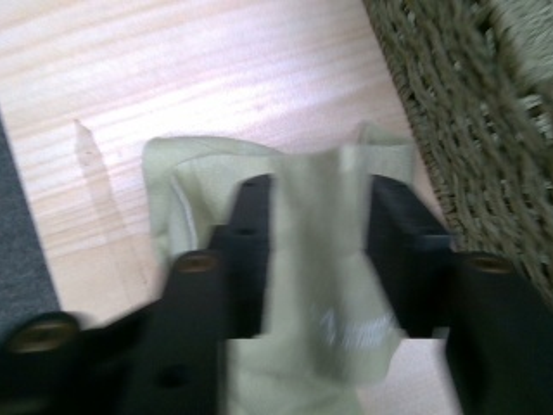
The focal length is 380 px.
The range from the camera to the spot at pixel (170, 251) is one hundred fifty-nine millimetres.
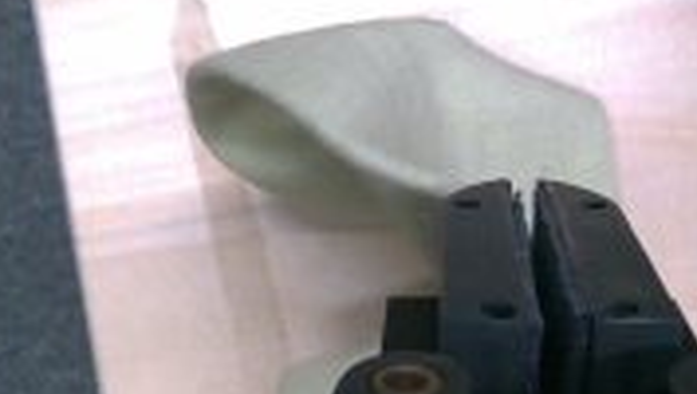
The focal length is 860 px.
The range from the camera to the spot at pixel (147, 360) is one hundred seventy millimetres.
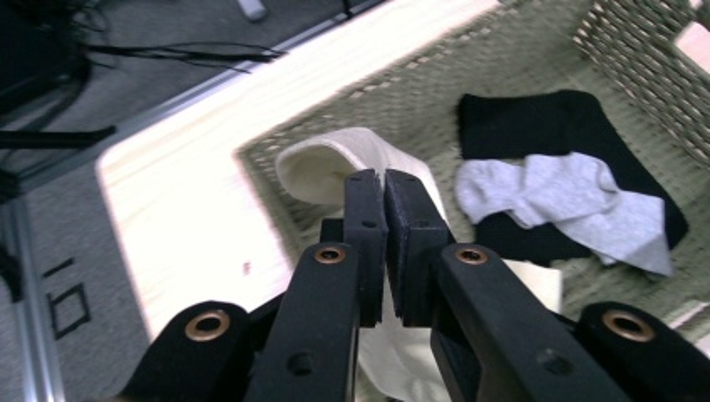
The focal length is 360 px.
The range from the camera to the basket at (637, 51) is three hundred fifty-two millimetres.
